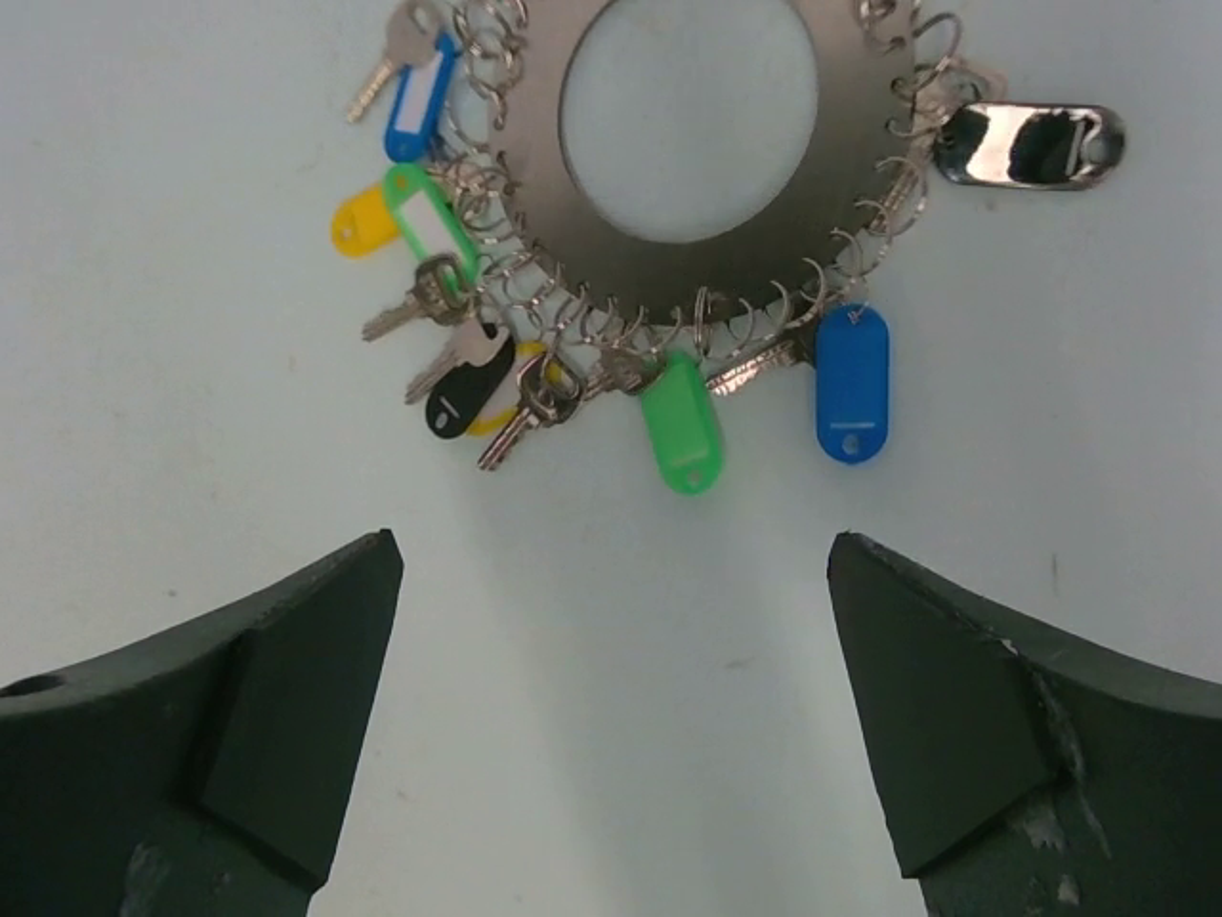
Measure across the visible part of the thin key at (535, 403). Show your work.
Actual span ~ 4.9 cm
Edge pixels: (479, 460), (568, 371)
Span in the image = sqrt((568 - 479)**2 + (460 - 371)**2) = 126 px
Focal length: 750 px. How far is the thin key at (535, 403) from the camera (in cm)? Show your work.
Depth = focal length * actual span / span in the image = 750 * 4.9 / 126 = 29.2 cm
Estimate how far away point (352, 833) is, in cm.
33.3
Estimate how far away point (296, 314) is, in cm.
31.7
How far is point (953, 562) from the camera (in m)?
0.242
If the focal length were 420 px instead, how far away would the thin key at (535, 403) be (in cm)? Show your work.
Depth = focal length * actual span / span in the image = 420 * 4.9 / 126 = 16.3 cm
